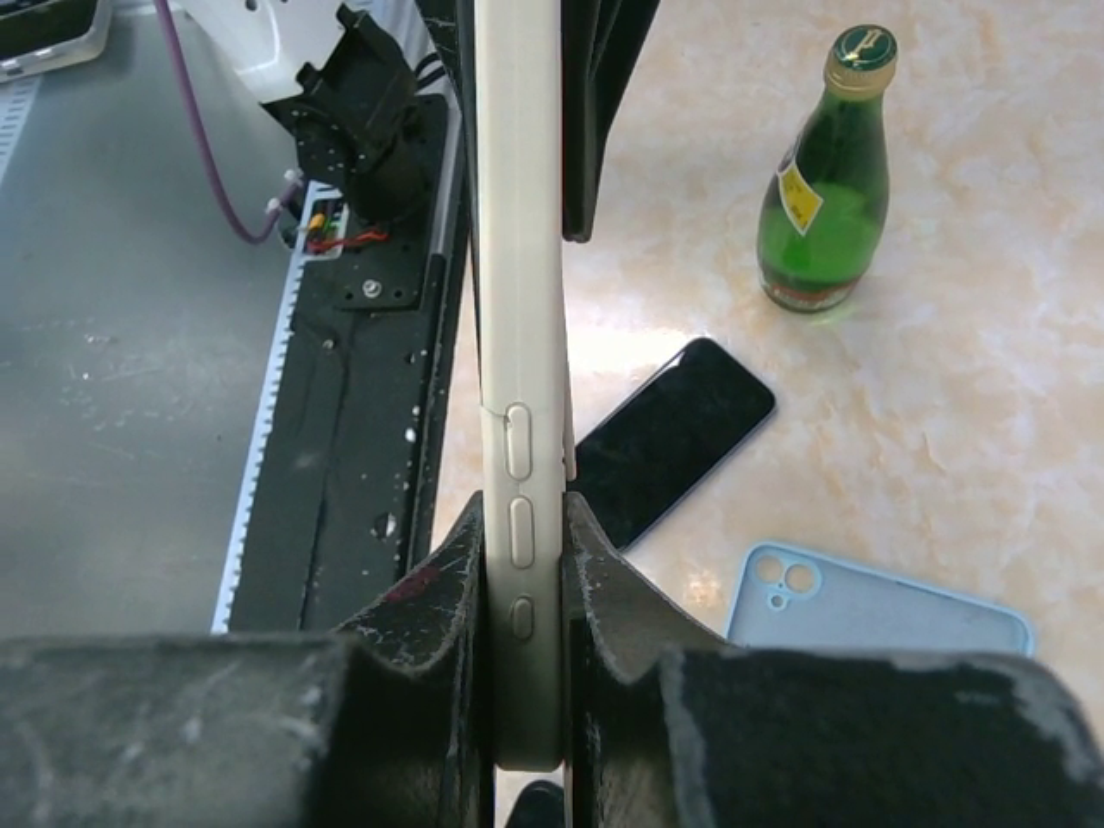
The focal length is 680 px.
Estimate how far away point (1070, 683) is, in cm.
34.7
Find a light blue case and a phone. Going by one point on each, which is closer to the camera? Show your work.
Light blue case: pixel (815, 602), depth ≈ 38.3 cm
Phone: pixel (702, 404), depth ≈ 43.0 cm
Comparison: 38.3 < 43.0
Closer to the camera: light blue case
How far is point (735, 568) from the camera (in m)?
0.400
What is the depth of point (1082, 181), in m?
0.432
